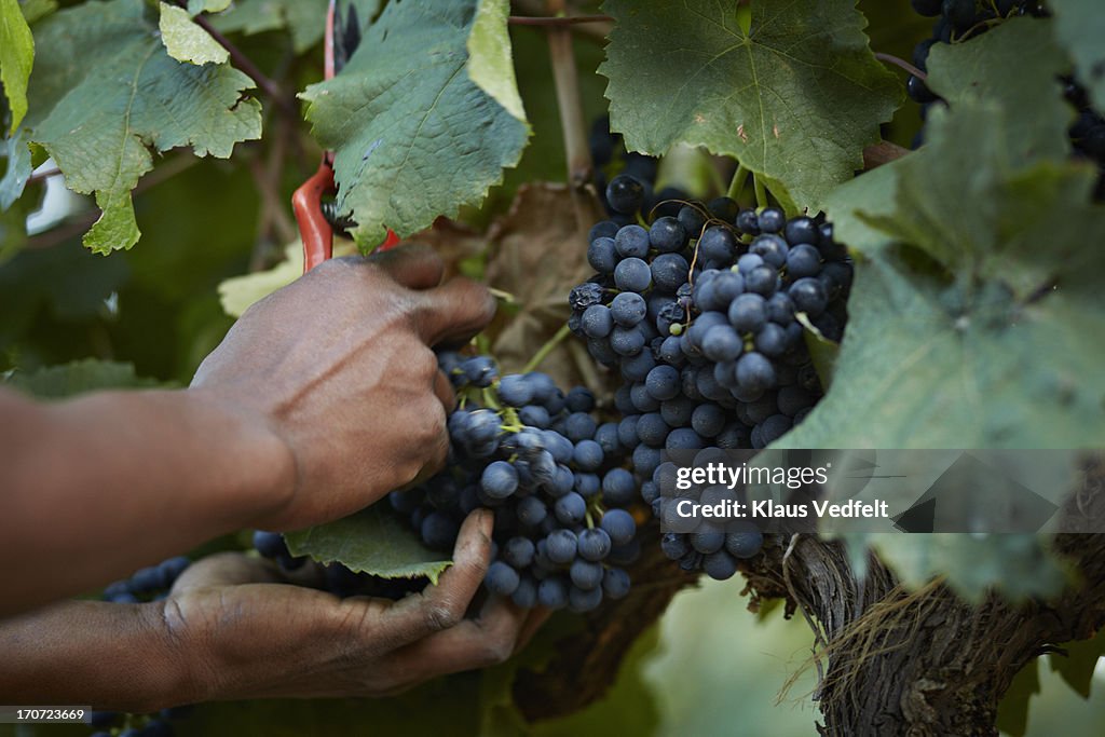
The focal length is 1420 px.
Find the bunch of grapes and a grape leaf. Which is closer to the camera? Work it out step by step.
Bunch of grapes: pixel (708, 336), depth ≈ 54.1 cm
Grape leaf: pixel (370, 545), depth ≈ 63.0 cm
Compare the depths: 54.1 < 63.0
Closer: bunch of grapes
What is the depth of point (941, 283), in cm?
51.8
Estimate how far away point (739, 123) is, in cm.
59.8
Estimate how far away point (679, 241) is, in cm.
60.1
